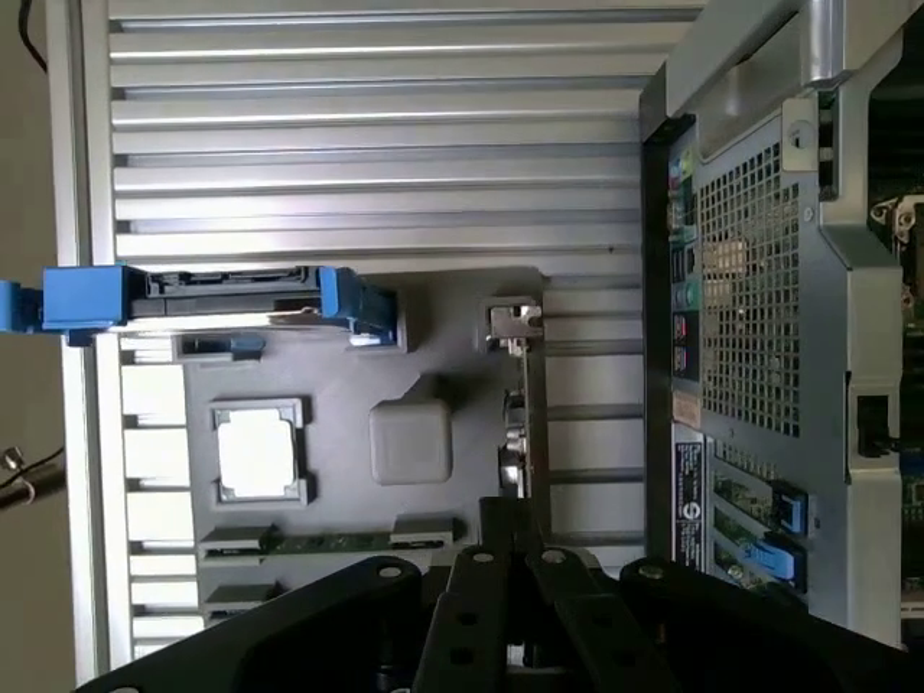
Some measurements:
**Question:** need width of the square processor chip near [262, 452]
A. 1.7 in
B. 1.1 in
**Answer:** A

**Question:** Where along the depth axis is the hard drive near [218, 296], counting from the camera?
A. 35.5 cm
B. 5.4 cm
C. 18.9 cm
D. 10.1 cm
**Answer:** C

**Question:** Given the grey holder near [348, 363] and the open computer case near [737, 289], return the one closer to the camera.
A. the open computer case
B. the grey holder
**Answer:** A

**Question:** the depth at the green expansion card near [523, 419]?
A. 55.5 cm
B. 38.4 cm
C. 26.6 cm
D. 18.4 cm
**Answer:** C

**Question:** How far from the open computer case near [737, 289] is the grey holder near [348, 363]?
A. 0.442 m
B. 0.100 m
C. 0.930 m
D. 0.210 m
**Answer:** D

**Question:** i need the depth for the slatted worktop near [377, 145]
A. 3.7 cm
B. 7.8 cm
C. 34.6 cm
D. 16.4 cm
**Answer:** C

